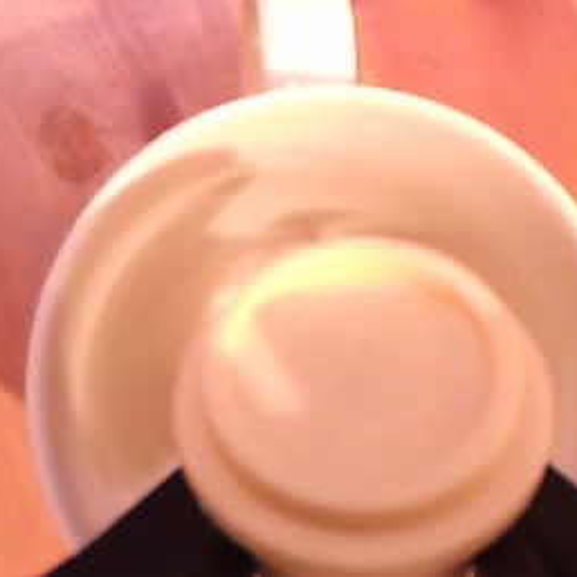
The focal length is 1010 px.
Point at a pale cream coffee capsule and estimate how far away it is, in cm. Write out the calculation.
Location: (362, 398)
Endpoints: (260, 266), (466, 566)
Size in the image = √((466 - 260)² + (566 - 266)²) = 364 px
True size ≈ 3.4 cm
Depth = focal length · true size / size in the image = 1010 · 3.4 / 364 = 9.4 cm
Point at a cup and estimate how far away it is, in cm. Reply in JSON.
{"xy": [322, 196], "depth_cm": 16.4}
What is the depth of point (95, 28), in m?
0.22
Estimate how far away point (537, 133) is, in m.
0.23
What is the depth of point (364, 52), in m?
0.23
